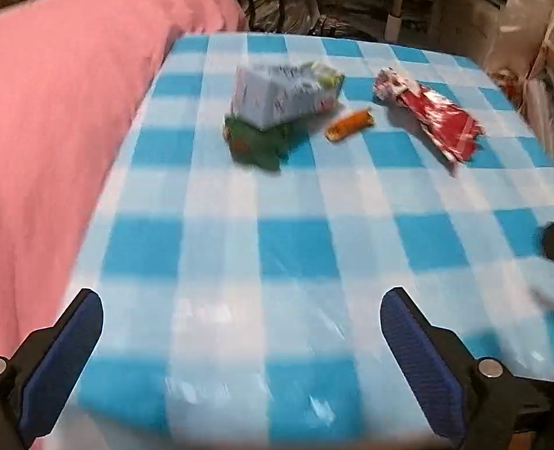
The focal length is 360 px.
Find the blue checked tablecloth and give the pixel.

(301, 257)

Locate a red snack bag and estimate the distance from the camera (centimetres).

(432, 115), 35 cm

Is the spot at (7, 377) more in the foreground than the small orange wrapper?

yes

Going by depth from the camera, is the spot at (57, 236) the nearer one relative to the green crumpled wrapper?

yes

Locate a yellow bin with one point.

I don't see the yellow bin anywhere in the frame.

